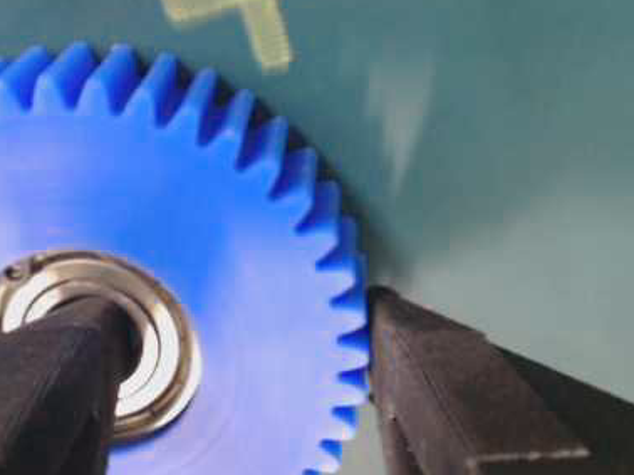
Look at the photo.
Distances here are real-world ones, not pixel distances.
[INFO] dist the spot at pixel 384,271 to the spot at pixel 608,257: 1.5 inches.
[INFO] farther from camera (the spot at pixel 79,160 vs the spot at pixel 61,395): The spot at pixel 79,160.
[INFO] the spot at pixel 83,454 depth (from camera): 5.0 inches.
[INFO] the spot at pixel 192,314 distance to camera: 6.0 inches.
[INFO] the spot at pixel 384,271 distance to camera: 7.4 inches.
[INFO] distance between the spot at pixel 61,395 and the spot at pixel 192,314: 1.6 inches.
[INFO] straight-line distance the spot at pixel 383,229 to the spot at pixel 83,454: 2.9 inches.
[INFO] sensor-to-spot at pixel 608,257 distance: 7.4 inches.
